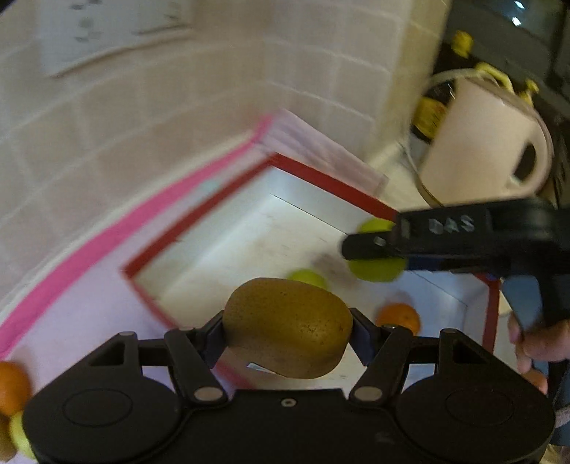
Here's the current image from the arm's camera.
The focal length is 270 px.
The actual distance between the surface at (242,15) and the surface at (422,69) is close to 32.5 cm.
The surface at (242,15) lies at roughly 28.6 cm from the camera.
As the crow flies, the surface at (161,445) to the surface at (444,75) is 57.4 cm.
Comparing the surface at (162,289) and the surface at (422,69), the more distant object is the surface at (422,69).
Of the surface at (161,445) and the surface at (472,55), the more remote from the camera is the surface at (472,55).
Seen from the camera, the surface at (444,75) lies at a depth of 38.1 cm.
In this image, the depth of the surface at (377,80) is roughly 30.5 cm.
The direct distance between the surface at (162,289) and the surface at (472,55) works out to 65.6 cm.
